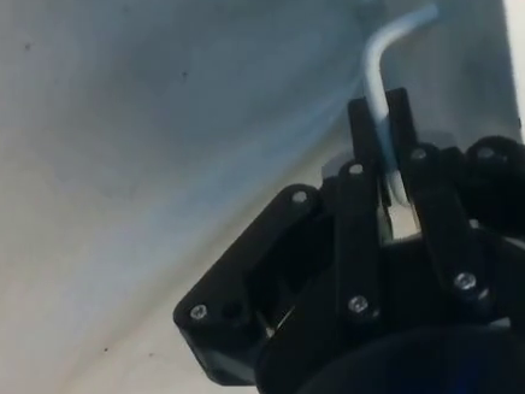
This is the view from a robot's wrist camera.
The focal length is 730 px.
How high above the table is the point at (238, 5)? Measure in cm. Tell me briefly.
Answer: The point at (238, 5) is 0.0 cm above the table.
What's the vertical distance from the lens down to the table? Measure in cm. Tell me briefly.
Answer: The lens's height over the table is 47.5 cm.
